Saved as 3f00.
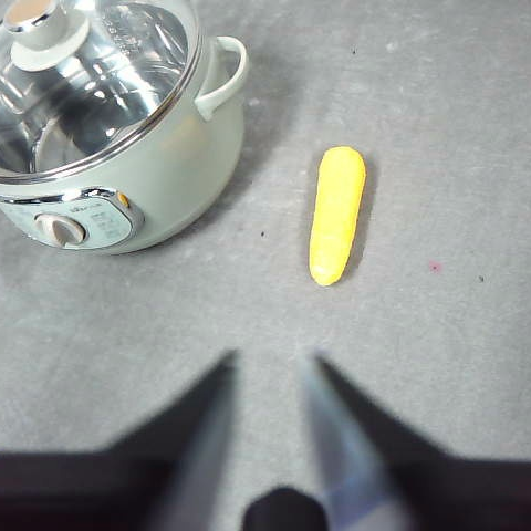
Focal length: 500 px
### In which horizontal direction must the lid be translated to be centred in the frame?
right

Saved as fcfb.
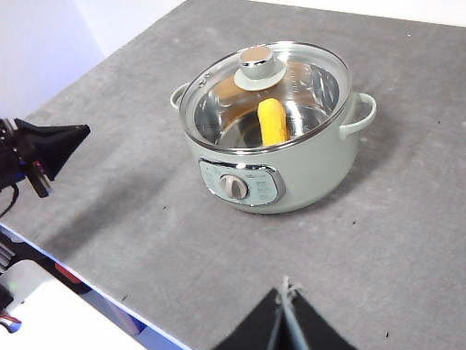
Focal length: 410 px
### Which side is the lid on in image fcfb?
right

